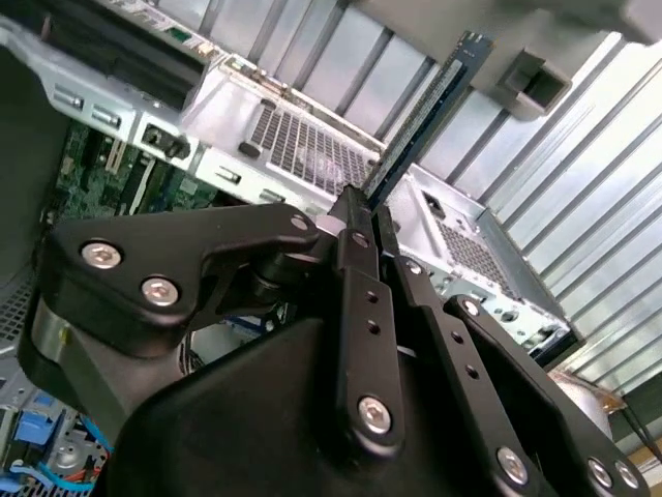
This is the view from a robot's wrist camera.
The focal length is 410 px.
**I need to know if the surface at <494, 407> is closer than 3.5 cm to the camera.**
No.

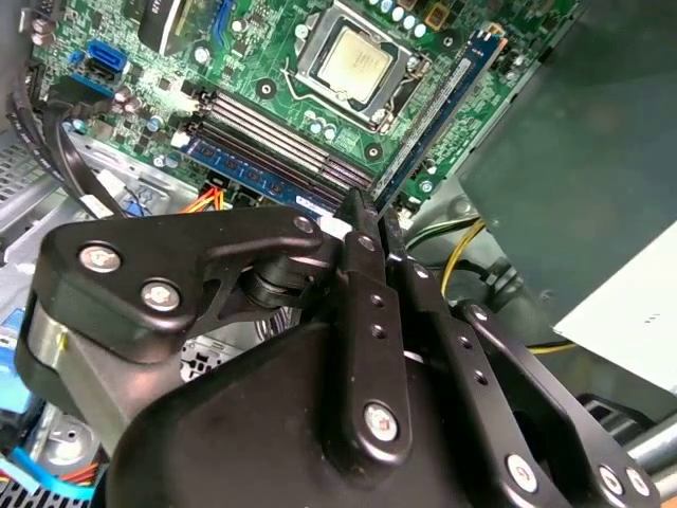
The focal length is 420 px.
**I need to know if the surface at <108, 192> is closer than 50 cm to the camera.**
Yes.

